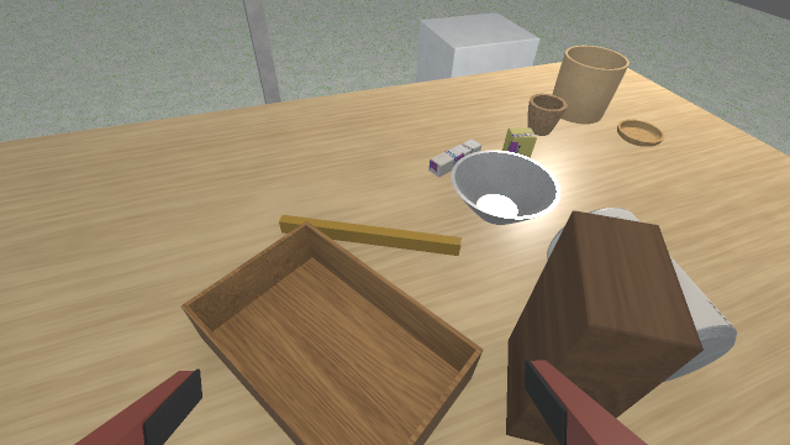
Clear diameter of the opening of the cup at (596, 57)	2.8 inches
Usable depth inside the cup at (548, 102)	1.2 inches
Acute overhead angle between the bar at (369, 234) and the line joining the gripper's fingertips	10 degrees
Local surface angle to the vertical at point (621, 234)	90 degrees
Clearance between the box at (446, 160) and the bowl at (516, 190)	1.2 inches
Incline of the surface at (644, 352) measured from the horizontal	90 degrees
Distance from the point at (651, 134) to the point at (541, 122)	6.1 inches
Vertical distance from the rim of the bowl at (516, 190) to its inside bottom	1.3 inches
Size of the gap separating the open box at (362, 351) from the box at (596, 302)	1.0 inches
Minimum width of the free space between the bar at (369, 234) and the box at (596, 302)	3.4 inches
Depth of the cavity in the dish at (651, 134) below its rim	0.3 inches
